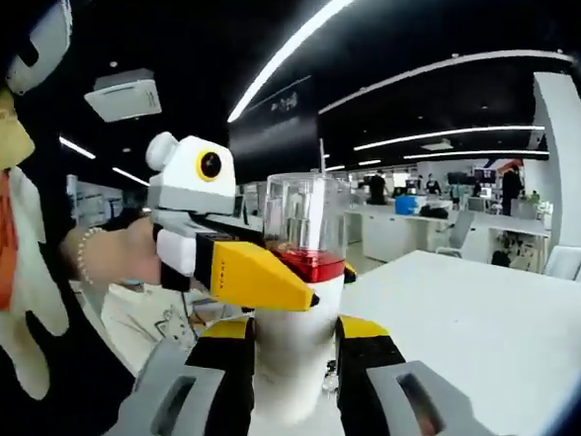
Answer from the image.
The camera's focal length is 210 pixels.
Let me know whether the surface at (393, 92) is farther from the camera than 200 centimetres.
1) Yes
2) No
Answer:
1) Yes
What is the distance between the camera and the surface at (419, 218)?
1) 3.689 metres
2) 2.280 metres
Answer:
2) 2.280 metres
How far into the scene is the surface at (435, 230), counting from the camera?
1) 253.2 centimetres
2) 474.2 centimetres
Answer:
1) 253.2 centimetres
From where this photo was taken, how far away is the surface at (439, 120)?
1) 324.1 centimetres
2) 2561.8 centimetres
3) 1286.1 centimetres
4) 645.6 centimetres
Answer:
1) 324.1 centimetres
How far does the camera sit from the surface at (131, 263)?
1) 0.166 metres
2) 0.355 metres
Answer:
1) 0.166 metres
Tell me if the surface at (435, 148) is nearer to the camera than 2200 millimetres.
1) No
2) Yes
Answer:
1) No
